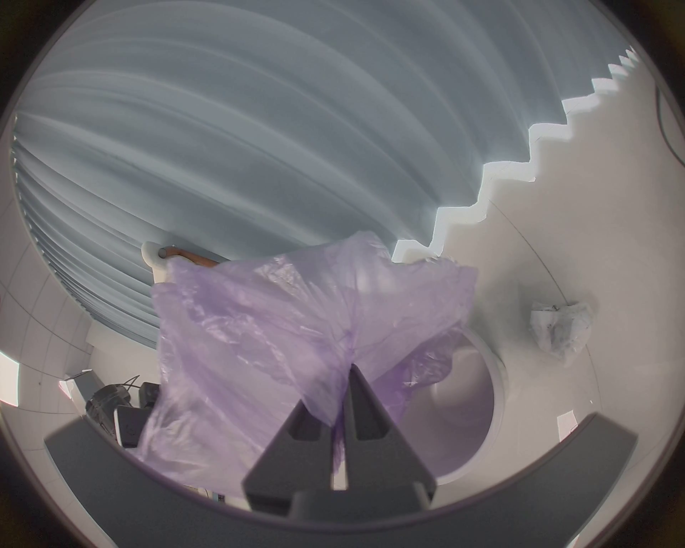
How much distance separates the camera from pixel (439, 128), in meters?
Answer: 0.293 m.
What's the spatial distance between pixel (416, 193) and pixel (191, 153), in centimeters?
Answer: 57.8 cm.
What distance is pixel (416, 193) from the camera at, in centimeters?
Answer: 44.5 cm.
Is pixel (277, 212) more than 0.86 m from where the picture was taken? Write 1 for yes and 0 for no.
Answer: 0
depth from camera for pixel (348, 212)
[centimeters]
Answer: 52.6 cm.
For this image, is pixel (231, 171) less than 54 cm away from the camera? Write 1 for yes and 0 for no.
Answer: 1
